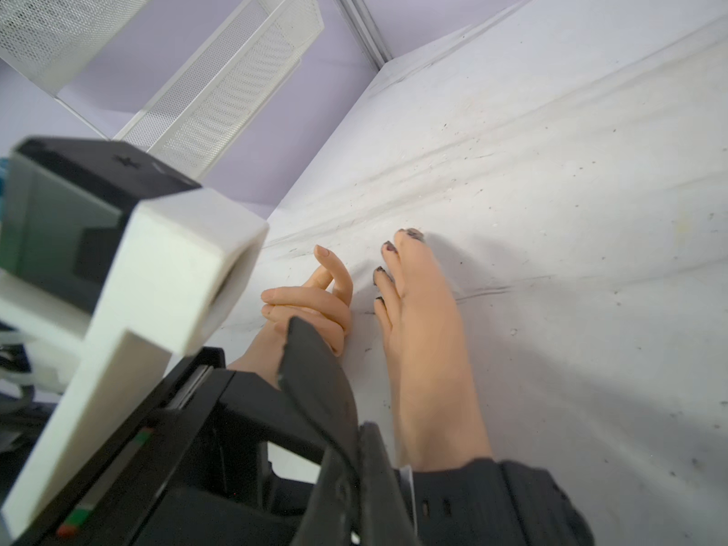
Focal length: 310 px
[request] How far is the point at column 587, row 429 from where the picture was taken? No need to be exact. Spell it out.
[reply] Fourteen centimetres.
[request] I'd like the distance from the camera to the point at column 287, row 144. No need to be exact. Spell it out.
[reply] Fifty-nine centimetres.
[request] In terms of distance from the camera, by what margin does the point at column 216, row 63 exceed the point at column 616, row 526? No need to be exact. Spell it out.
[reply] Thirty-five centimetres.
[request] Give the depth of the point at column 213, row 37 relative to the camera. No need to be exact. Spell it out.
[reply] Forty-six centimetres.
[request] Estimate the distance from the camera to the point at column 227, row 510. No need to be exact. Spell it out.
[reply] Eight centimetres.
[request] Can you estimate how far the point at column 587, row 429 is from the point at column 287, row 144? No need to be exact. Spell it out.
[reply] Sixty centimetres.
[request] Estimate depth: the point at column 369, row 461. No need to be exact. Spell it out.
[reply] Eight centimetres.
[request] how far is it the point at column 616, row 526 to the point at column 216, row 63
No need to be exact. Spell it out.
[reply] Sixty-three centimetres.
